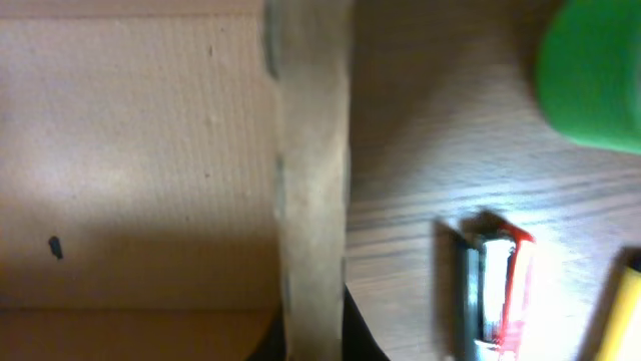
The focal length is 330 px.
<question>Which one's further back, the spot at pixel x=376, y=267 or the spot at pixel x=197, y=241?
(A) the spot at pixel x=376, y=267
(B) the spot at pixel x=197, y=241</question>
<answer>A</answer>
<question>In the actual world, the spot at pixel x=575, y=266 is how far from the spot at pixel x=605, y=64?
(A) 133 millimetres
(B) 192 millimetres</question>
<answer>A</answer>
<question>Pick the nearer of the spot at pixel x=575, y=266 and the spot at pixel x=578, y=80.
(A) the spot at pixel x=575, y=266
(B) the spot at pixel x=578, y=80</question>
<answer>B</answer>
